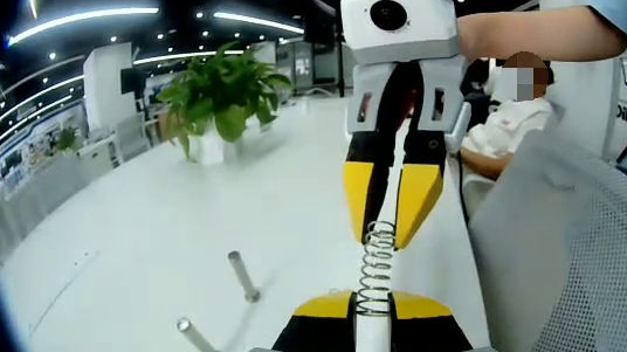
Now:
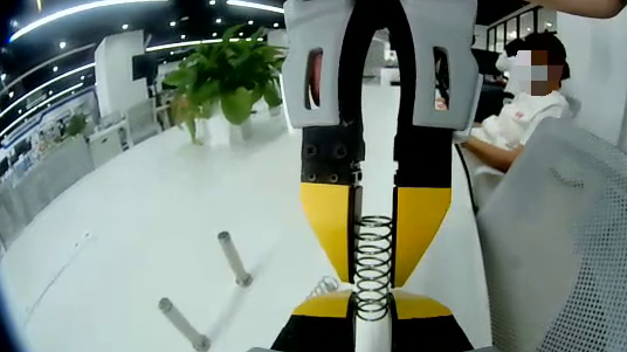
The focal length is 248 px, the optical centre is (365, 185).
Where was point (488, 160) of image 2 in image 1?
[477, 169]
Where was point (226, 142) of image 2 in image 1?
[220, 158]
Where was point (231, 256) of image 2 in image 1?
[241, 274]
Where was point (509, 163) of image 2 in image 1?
[498, 171]
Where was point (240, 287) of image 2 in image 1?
[250, 303]
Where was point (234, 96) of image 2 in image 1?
[227, 113]
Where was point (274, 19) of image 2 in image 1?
[259, 31]
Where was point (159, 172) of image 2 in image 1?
[155, 190]
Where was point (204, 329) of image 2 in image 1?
[218, 345]
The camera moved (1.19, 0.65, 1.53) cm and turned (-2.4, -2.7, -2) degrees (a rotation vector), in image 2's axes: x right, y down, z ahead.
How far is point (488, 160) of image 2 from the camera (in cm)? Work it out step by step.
In image 1: (477, 169)
Lens distortion: too large to triangulate
Depth ≈ 77.8 cm
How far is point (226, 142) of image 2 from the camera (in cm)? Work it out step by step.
In image 1: (220, 158)
Lens distortion: too large to triangulate
Depth ≈ 57.5 cm
